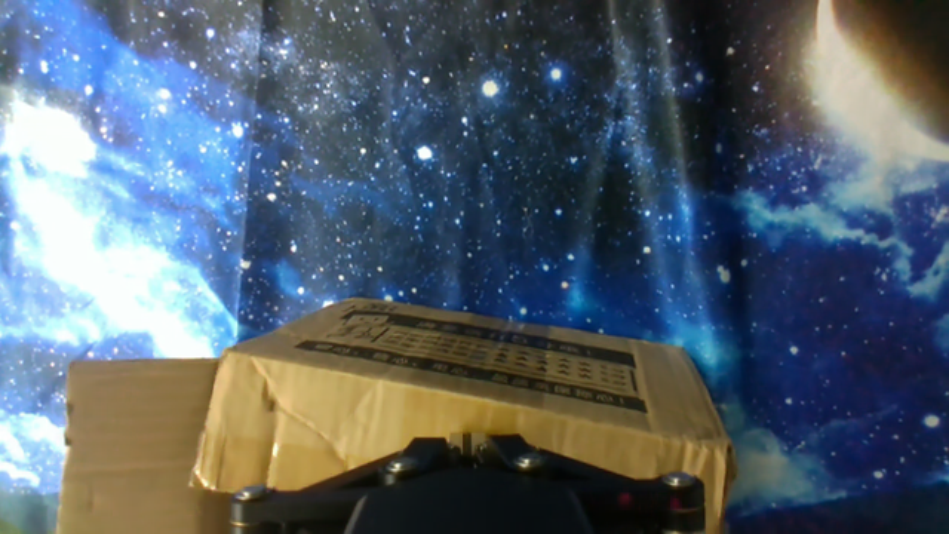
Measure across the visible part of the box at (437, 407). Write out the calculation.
Actual size: about 19.5 cm
Edge pixels: (214, 389), (724, 431)
Size in pixels = sqrt((724 - 214)^2 + (431 - 389)^2) = 512 px
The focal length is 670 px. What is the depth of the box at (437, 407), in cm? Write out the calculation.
Depth = focal length * actual size / size in pixels = 670 * 19.5 / 512 = 25.5 cm
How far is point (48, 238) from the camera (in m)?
0.43
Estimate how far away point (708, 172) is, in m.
0.36
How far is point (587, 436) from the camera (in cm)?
24.6
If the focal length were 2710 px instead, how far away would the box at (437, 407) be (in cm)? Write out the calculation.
Depth = focal length * actual size / size in pixels = 2710 * 19.5 / 512 = 103.2 cm
